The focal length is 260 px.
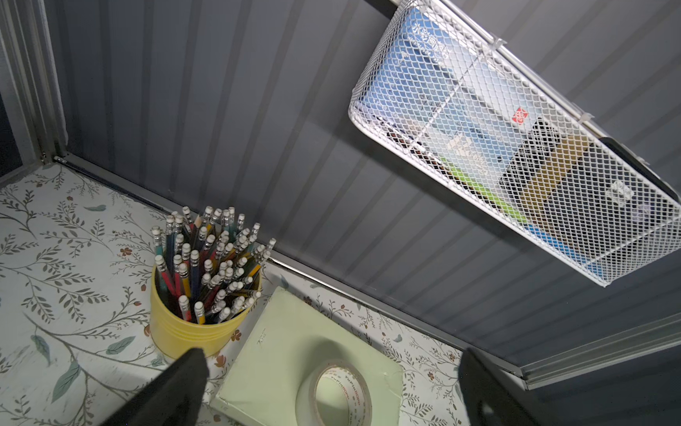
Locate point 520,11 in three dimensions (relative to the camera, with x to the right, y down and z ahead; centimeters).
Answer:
(19.4, -20.4, 29.0)

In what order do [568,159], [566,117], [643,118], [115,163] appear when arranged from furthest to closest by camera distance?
1. [115,163]
2. [643,118]
3. [568,159]
4. [566,117]

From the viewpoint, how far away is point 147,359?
343mm

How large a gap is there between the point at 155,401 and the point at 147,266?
16.86 inches

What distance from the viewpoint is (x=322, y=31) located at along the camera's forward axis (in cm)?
32.1

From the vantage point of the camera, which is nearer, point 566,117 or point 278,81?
point 566,117

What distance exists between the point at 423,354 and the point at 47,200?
0.735 metres

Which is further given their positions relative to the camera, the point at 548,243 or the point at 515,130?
the point at 548,243

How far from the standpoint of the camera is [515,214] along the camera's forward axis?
1.019 ft

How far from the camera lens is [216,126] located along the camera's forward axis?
413mm

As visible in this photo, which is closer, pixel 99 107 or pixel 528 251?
pixel 99 107

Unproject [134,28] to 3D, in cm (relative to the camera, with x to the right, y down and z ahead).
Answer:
(-27.5, -23.0, 33.8)

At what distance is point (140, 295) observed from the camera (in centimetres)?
38.1

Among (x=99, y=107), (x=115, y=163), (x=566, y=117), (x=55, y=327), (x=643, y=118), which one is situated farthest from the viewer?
(x=115, y=163)

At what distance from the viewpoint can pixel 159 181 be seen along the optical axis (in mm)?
496

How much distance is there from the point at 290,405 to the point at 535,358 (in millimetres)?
685

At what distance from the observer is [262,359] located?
1.233 ft

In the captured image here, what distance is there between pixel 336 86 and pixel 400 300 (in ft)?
1.555

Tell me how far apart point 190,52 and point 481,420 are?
45.1 centimetres

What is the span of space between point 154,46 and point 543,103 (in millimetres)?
477

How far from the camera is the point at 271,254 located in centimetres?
55.8

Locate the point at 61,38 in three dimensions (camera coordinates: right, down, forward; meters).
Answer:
(-0.395, -0.231, 0.356)

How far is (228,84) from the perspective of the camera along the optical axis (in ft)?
1.216
